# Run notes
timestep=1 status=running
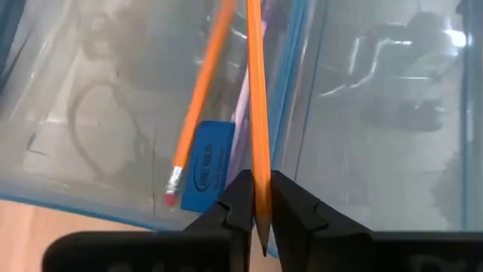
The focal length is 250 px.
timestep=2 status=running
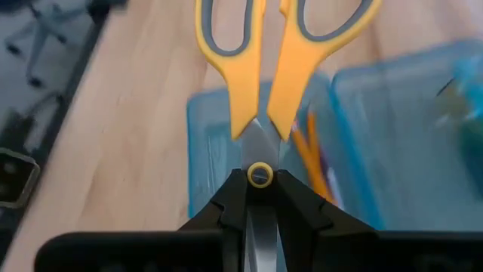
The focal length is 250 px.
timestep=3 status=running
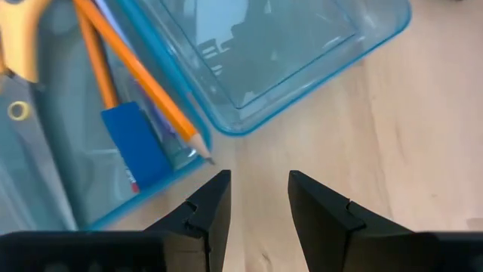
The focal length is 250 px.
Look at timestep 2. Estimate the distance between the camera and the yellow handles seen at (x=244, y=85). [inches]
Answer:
3.9 in
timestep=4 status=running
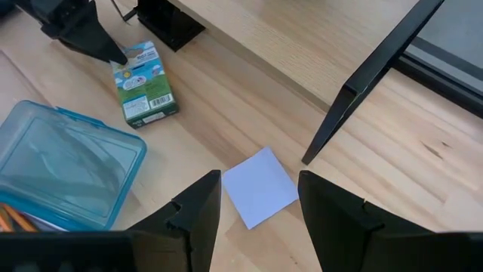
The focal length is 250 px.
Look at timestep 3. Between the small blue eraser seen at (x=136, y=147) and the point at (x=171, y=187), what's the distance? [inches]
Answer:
1.2 in
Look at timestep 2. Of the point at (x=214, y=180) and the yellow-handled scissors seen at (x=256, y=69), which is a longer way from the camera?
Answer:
the point at (x=214, y=180)
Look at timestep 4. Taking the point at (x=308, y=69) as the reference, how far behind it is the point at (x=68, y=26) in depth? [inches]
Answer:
3.3 in
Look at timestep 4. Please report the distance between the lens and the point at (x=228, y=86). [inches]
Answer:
14.8 in
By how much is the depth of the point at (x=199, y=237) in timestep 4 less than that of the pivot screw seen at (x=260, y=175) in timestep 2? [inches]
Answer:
1.1 in
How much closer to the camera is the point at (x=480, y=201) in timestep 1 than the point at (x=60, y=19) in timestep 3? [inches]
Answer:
1.4 in
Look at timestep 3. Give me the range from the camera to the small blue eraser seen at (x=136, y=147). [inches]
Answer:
5.3 in
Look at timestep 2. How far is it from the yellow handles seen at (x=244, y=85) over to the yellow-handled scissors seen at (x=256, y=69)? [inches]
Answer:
0.3 in
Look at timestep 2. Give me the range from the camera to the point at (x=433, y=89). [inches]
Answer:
9.0 in
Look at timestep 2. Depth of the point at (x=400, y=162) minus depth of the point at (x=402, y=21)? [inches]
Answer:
-2.5 in
